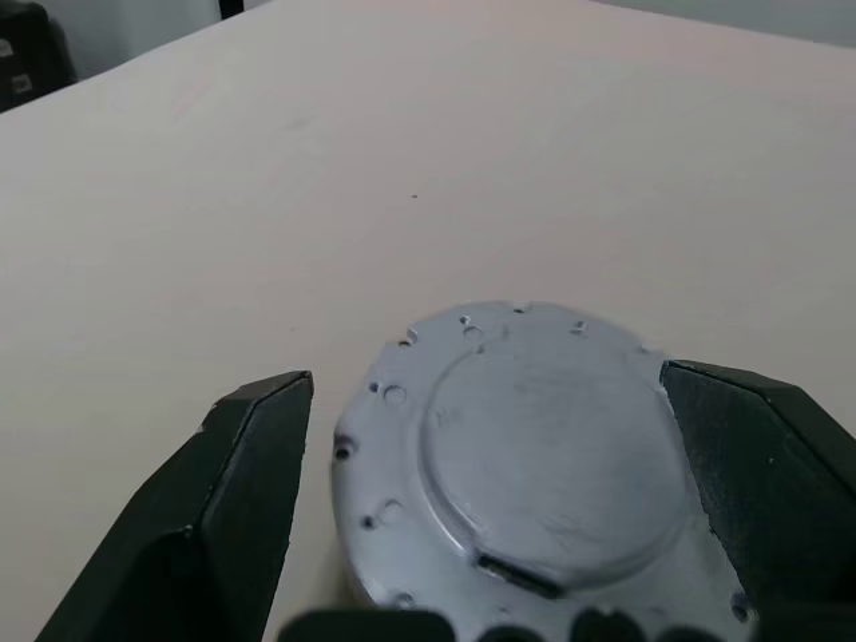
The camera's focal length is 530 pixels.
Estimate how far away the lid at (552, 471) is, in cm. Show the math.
Real size ≈ 6.5 cm
Endpoints: (331, 471), (692, 471)
Apparent size = 692 - 331 = 361 px
Depth = focal length * real size / apparent size = 530 * 6.5 / 361 = 9.5 cm
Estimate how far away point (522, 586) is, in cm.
8.0
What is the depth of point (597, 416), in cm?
10.1
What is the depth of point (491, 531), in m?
0.084
